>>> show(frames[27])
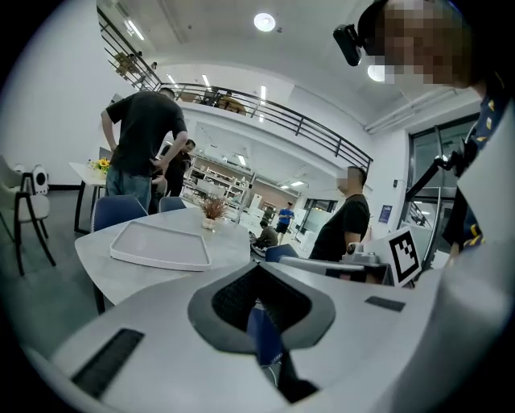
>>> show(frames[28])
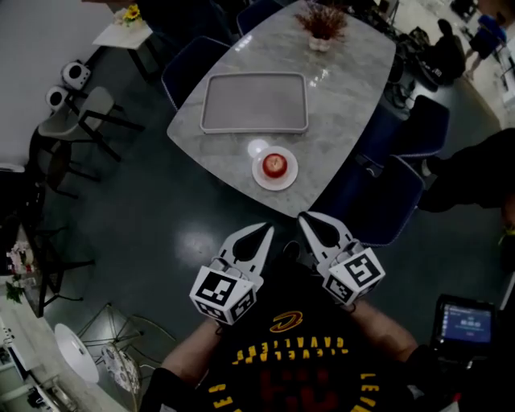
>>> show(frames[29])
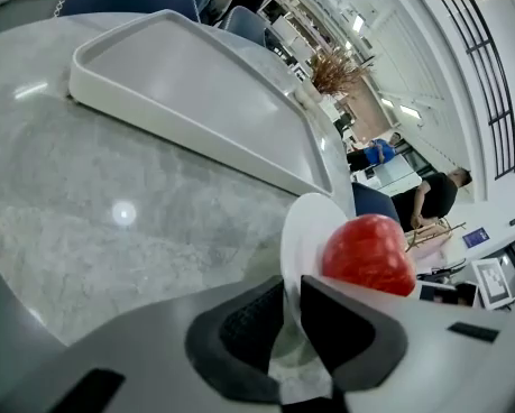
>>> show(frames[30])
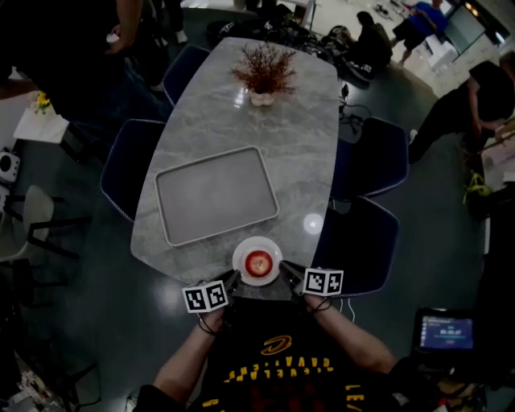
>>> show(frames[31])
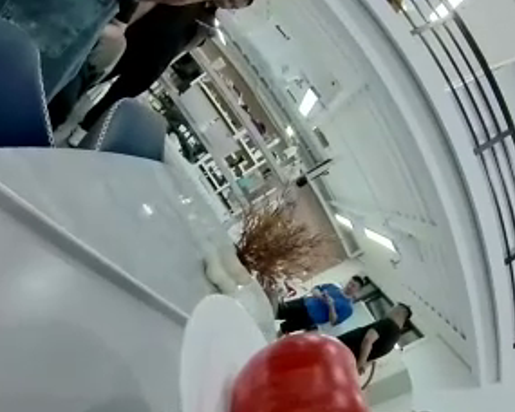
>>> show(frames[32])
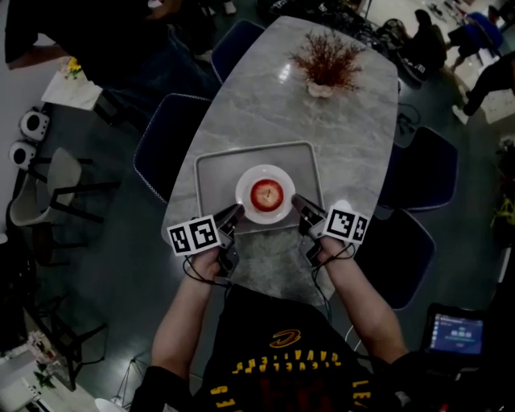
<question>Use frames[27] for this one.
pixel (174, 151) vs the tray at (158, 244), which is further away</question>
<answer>pixel (174, 151)</answer>
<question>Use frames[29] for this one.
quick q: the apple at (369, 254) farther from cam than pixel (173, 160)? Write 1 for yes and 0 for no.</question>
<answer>0</answer>
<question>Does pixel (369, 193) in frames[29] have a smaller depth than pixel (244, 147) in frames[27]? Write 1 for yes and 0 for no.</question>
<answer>1</answer>
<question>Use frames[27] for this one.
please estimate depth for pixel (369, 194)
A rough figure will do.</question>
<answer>around 268 centimetres</answer>
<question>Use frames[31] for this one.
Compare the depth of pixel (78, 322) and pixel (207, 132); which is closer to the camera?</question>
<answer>pixel (78, 322)</answer>
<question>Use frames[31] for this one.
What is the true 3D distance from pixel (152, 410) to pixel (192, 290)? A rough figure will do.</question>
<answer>around 27 centimetres</answer>
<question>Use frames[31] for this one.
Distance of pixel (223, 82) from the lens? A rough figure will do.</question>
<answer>around 244 centimetres</answer>
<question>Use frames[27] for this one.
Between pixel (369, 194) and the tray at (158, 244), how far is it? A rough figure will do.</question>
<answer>around 423 centimetres</answer>
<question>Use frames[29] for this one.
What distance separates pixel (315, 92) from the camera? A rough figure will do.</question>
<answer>around 50 centimetres</answer>
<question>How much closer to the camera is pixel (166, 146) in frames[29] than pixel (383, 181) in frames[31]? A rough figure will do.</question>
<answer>367 centimetres</answer>
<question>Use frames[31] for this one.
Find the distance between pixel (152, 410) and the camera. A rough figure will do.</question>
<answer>around 19 centimetres</answer>
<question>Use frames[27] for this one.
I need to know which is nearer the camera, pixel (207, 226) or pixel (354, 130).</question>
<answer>pixel (207, 226)</answer>
